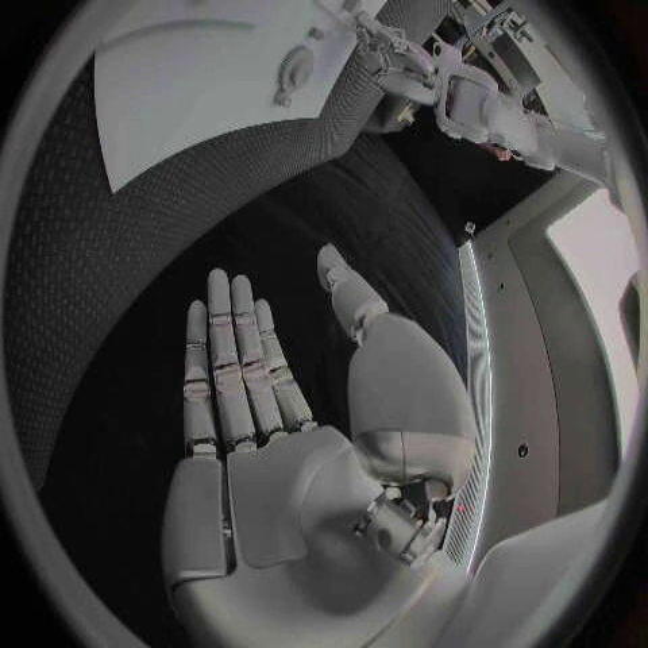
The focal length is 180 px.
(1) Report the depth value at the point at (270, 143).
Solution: 0.266 m
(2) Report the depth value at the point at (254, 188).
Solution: 0.333 m
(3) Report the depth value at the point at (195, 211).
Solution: 0.221 m
